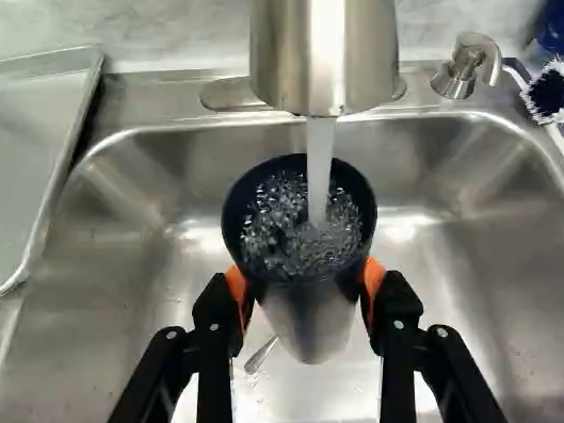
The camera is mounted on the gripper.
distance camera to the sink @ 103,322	318 mm
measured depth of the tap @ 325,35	71 mm
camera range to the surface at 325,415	339 mm
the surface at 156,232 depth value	422 mm
